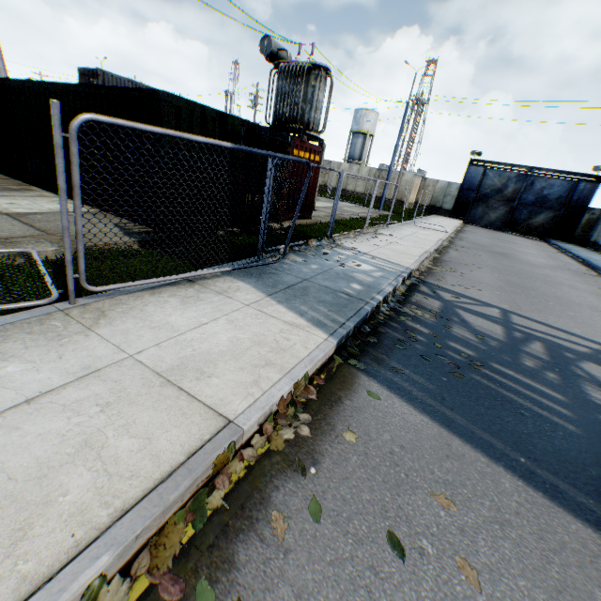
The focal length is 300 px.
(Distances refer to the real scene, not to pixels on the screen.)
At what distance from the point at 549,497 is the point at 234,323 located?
3.62 m

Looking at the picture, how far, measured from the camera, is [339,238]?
10422 mm

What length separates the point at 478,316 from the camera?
6.42 metres

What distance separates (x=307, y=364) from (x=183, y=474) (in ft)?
5.59

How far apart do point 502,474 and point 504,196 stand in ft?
119

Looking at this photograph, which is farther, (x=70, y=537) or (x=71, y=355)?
(x=71, y=355)

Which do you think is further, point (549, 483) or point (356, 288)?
point (356, 288)

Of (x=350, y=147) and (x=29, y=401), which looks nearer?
(x=29, y=401)

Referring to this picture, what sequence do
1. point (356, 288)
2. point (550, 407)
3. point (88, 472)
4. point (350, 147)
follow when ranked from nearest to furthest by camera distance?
point (88, 472), point (550, 407), point (356, 288), point (350, 147)

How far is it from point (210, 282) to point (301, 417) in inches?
120

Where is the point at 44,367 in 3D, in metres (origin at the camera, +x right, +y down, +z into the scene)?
(-2.30, 0.60, 2.70)

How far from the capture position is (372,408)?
10.6 feet

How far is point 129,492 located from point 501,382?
4493mm

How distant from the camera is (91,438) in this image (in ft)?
7.07

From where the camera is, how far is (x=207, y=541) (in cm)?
188

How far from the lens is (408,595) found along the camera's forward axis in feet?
5.90

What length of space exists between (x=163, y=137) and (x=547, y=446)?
27.4 ft

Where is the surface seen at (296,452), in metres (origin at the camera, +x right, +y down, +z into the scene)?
(-0.04, 1.30, 2.58)

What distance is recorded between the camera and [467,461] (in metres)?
2.80

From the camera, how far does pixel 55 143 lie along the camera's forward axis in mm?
2781

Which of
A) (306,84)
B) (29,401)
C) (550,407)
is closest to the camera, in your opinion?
(29,401)

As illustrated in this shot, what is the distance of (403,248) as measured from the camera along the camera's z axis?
11203 millimetres

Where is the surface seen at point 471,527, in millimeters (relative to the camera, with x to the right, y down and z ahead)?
(1279, 1692, 2242)
